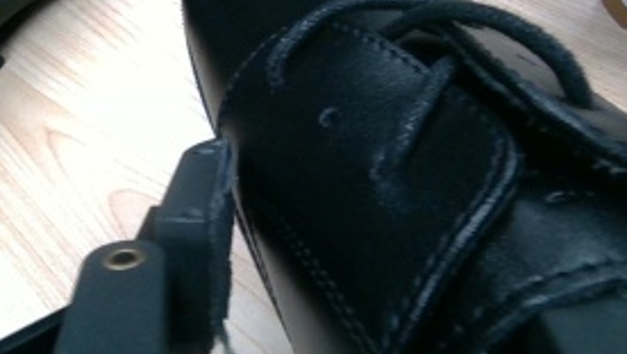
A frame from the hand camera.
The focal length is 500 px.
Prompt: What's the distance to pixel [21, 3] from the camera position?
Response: Somewhere near 0.212m.

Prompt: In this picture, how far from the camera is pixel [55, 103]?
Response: Estimated at 0.207m.

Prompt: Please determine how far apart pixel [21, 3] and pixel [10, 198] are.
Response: Roughly 0.092m.

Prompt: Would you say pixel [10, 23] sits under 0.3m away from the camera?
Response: Yep.

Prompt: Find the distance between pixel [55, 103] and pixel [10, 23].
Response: Approximately 0.063m.

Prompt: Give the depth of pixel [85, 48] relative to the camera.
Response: Around 0.217m.

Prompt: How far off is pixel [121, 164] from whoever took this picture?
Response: It's 0.191m away.

